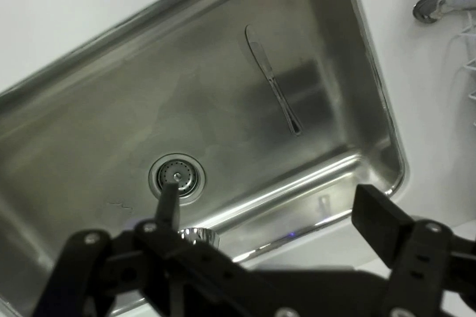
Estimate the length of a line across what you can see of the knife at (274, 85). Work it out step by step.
Physical size ~ 22.2 cm
Edge pixels: (246, 27), (298, 135)
Size in pixels = sqrt((298 - 246)**2 + (135 - 27)**2) = 120 px
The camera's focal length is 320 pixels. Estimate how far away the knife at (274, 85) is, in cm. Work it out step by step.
Distance = focal length * physical size / size in pixels = 320 * 22.2 / 120 = 59.2 cm
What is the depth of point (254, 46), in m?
0.56
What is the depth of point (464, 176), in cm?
51.4
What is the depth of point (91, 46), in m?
0.42
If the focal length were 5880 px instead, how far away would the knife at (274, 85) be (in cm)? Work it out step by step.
Distance = focal length * physical size / size in pixels = 5880 * 22.2 / 120 = 1087.8 cm
